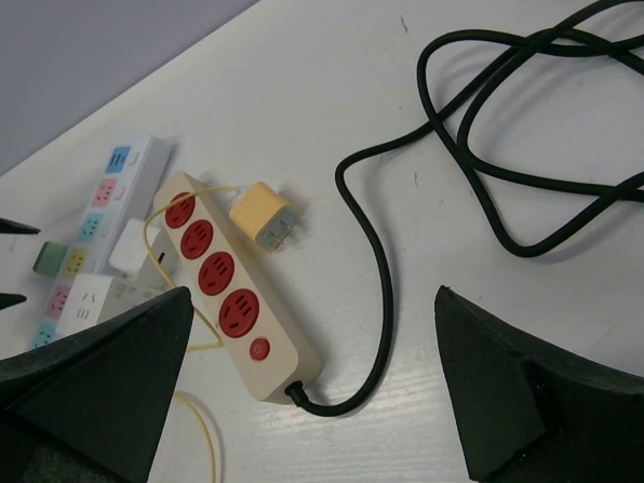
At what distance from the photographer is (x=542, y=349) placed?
91 mm

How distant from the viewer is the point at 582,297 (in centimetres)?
23.0

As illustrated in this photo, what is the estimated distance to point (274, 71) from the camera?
17.60 inches

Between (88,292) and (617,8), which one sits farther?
(88,292)

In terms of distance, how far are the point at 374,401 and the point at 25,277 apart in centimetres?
52.1

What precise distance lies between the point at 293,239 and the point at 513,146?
0.177 metres

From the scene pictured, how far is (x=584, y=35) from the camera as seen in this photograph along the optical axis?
276 mm

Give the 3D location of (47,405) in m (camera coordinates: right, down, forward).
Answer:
(-0.049, 0.029, 0.075)

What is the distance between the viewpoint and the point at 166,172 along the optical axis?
480 millimetres

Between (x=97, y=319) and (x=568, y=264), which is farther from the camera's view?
(x=97, y=319)

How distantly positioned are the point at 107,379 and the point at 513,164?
26.5 cm

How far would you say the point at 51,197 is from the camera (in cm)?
60.8

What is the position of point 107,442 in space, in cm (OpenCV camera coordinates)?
(-4.8, 4.5, 9.5)

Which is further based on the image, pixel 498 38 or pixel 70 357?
pixel 498 38

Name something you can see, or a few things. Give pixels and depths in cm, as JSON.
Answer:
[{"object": "yellow plug", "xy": [265, 215], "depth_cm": 33.7}, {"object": "beige strip", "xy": [232, 293], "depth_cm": 32.1}]

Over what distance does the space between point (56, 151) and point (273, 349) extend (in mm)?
571

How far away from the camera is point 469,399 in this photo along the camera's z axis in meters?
0.112

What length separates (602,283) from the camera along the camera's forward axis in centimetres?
22.7
